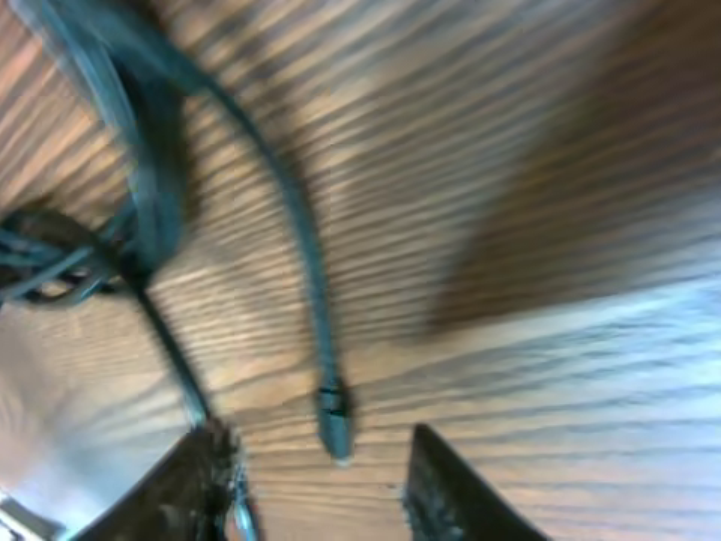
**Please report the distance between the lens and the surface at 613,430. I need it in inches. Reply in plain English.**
The surface at 613,430 is at a depth of 4.0 inches.

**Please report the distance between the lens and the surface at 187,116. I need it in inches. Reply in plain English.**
Looking through the camera, the surface at 187,116 is about 3.6 inches away.

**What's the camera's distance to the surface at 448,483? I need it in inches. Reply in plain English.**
The surface at 448,483 has a depth from the camera of 2.8 inches.

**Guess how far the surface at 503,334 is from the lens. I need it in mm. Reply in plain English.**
The camera sees the surface at 503,334 at a depth of 96 millimetres.

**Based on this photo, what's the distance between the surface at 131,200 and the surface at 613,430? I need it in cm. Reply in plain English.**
Straight-line distance, the surface at 131,200 to the surface at 613,430: 11.8 centimetres.

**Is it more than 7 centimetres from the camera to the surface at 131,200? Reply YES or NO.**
YES.

